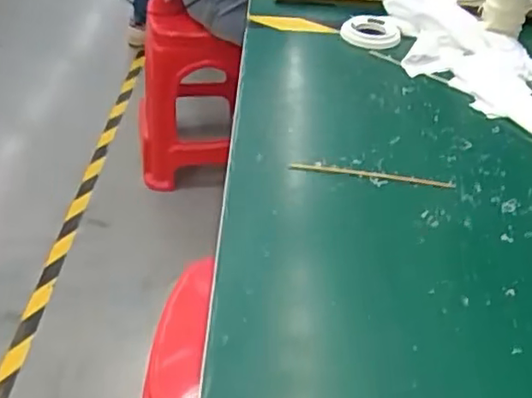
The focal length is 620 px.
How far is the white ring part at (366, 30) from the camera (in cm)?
78.9
